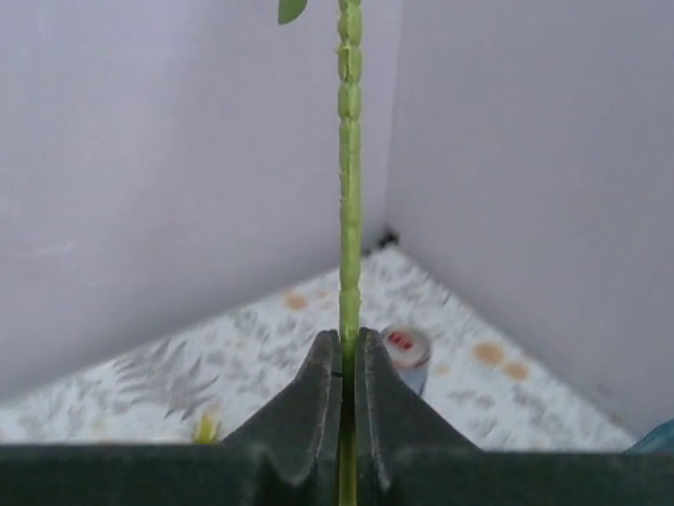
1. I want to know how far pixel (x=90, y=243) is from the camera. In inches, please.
25.8 inches
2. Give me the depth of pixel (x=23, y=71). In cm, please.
52.9 centimeters
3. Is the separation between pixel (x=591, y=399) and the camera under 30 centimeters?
no
